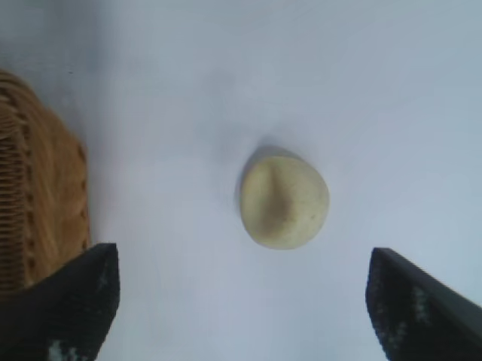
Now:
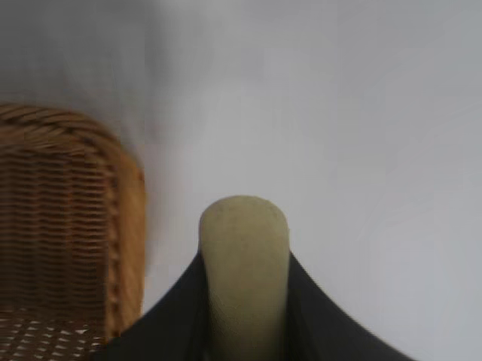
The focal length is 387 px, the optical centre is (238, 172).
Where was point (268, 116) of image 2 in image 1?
[205, 85]
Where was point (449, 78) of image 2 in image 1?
[373, 24]
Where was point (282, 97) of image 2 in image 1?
[215, 64]
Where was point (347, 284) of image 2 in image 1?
[308, 247]
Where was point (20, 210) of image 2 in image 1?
out of view
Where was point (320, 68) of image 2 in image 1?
[248, 32]
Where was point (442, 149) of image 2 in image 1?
[379, 95]
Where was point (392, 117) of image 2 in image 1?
[324, 70]
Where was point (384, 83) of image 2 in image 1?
[311, 38]
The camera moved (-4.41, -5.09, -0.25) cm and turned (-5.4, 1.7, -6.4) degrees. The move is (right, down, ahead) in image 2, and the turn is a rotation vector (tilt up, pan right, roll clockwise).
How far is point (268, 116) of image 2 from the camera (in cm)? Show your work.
Match in image 1: (205, 85)
Lens distortion: small
Without the rotation = (205, 85) rotated by (5.4, -1.7, 6.4) degrees = (205, 42)
Shift in y = 42 − 116 = -74 px
Pixels from centre = 42 − 172 = -130 px
Depth = (focal length × move down − pixels from centre × move ahead) ÷ shift = (387 × (-5.09) − (-130) × (-0.25)) ÷ (-74) = (-1969.83 − 32.5) ÷ (-74) = -2002.33 ÷ (-74) = 27.1 cm
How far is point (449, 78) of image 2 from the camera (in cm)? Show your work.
Match in image 1: (373, 24)
Lens distortion: small
Without the rotation = (373, 24) rotated by (5.4, -1.7, 6.4) degrees = (383, -1)
Shift in y = -1 − 78 = -79 px
Pixels from centre = -1 − 172 = -173 px
Depth = (focal length × move down − pixels from centre × move ahead) ÷ shift = (387 × (-5.09) − (-173) × (-0.25)) ÷ (-79) = (-1969.83 − 43.25) ÷ (-79) = -2013.08 ÷ (-79) = 25.5 cm
